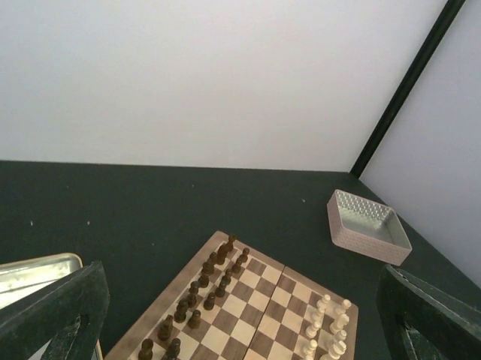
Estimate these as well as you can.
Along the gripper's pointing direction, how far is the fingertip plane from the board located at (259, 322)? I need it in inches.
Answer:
9.0
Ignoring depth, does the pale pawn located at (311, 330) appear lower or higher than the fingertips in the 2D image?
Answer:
Lower.
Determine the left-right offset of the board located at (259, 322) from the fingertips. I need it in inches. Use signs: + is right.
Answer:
+0.9
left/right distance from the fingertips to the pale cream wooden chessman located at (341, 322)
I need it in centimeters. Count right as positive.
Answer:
+14.6
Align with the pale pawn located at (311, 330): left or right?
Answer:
right
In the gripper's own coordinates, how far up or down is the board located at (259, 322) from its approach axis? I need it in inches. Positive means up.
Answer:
-11.9
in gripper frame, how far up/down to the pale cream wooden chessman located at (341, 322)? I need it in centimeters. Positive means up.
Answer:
-31.0
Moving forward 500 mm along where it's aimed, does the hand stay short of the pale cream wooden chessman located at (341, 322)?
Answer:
No.
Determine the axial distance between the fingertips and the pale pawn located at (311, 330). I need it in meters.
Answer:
0.225
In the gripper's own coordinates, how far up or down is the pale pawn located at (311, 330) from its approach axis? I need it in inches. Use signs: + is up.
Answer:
-12.4
